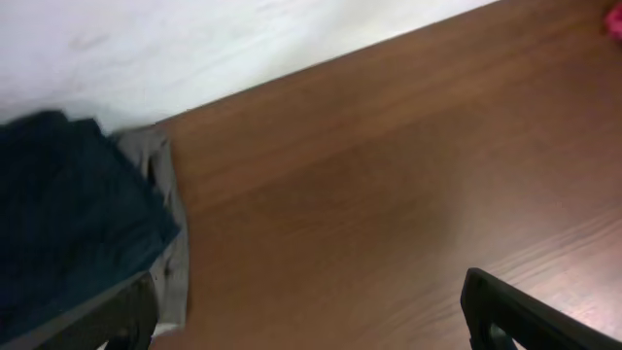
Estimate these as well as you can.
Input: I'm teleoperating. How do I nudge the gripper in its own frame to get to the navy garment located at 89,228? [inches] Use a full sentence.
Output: The fingertips will meet the navy garment located at 89,228 after a gripper-frame move of 9.9 inches to the left, 5.5 inches down and 8.7 inches forward.
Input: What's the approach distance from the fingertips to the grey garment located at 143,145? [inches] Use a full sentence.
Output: Projected onto the approach axis, the distance from the fingertips to the grey garment located at 143,145 comes to 12.5 inches.
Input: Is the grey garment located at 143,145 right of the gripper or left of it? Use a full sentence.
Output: For alignment with the grey garment located at 143,145, the direction of travel is left.
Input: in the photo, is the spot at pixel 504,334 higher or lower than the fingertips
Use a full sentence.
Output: In the photo, the spot at pixel 504,334 appears lower than the fingertips.
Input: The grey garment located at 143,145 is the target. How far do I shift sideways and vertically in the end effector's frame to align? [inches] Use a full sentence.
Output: Aligning the claw with the grey garment located at 143,145 in the gripper's own frame takes 8.7 inches to the left and 2.9 inches down.
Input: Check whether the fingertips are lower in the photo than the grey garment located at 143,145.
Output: Yes.
